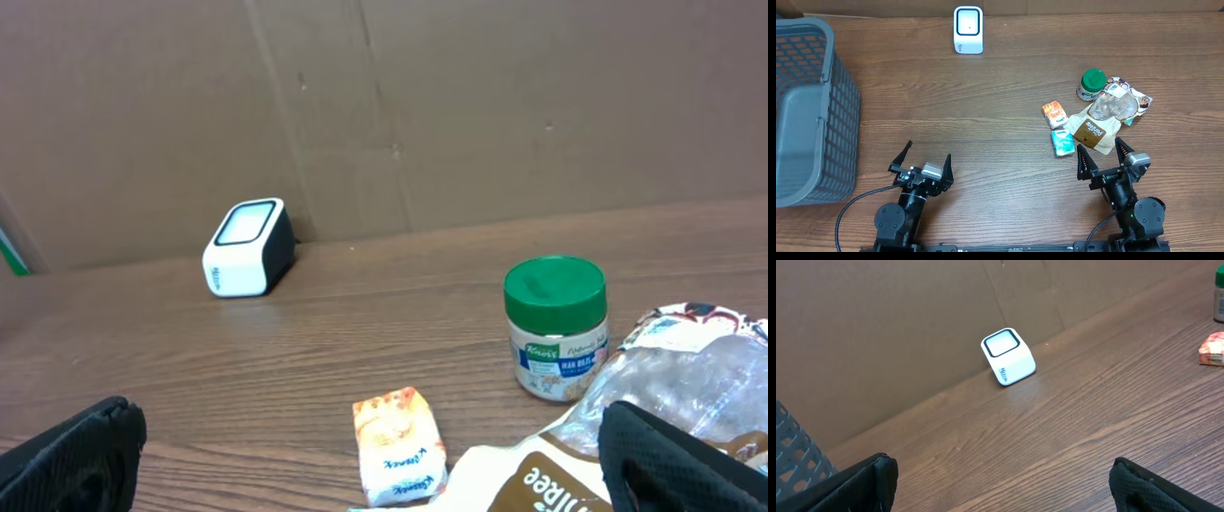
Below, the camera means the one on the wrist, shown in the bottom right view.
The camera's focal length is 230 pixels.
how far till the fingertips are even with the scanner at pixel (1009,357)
Approx. 15.1 inches

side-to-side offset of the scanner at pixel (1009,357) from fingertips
Right by 0.6 inches

